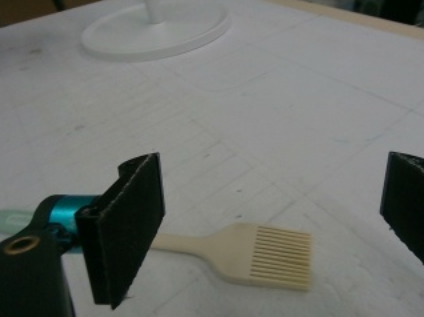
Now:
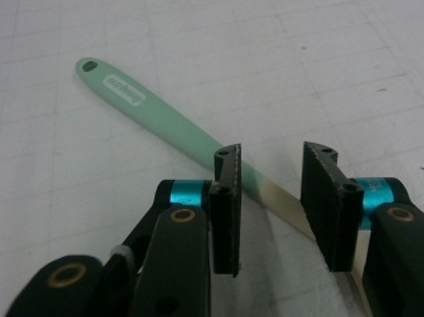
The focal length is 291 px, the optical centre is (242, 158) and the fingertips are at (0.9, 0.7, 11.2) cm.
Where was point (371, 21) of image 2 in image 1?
[193, 119]
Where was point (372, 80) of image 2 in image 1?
[199, 152]
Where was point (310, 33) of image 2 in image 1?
[155, 139]
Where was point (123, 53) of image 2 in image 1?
[20, 198]
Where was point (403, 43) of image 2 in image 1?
[215, 124]
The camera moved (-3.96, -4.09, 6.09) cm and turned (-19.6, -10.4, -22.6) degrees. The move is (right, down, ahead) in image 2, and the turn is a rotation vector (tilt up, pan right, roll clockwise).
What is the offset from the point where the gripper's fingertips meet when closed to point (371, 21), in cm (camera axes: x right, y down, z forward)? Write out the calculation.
Same point in image 1: (193, 119)
Lens distortion: small
Corrected for the turn = (193, 119) rotated by (19.6, 10.4, 22.6) degrees = (285, 4)
Shift in x = 285 - 371 = -86 px
Pixels from centre = 285 - 242 = 43 px
Depth = (focal length * move right - pixels from centre * move ahead) / shift = (291 * (-3.96) - 43 * 6.09) / (-86) = (-1152.36 - 261.87) / (-86) = -1414.23 / (-86) = 16.4 cm
Right of the camera = (x - centre x) * depth / focal length = (371 - 242) * 16.4 / 291 = 7.3 cm
Down from the camera = (y - centre y) * depth / focal length = (21 - 158) * 16.4 / 291 = -7.7 cm
Offset = (right, down, depth) - fingertips = (7.3, -7.7, 16.4) - (0.9, 0.7, 11.2) = (6.4, -8.4, 5.2) cm
If I closed now, would that point be between the fingertips? no
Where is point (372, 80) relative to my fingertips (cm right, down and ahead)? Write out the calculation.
Same point in image 1: (199, 152)
Lens distortion: small
Corrected for the turn = (199, 152) rotated by (19.6, 10.4, 22.6) degrees = (277, 44)
Shift in x = 277 - 372 = -95 px
Pixels from centre = 277 - 242 = 35 px
Depth = (focal length * move right - pixels from centre * move ahead) / shift = (291 * (-3.96) - 35 * 6.09) / (-95) = (-1152.36 - 213.15) / (-95) = -1365.51 / (-95) = 14.4 cm
Right of the camera = (x - centre x) * depth / focal length = (372 - 242) * 14.4 / 291 = 6.4 cm
Down from the camera = (y - centre y) * depth / focal length = (80 - 158) * 14.4 / 291 = -3.9 cm
Offset = (right, down, depth) - fingertips = (6.4, -3.9, 14.4) - (0.9, 0.7, 11.2) = (5.5, -4.6, 3.2) cm
If I closed now, would that point be between the fingertips? no
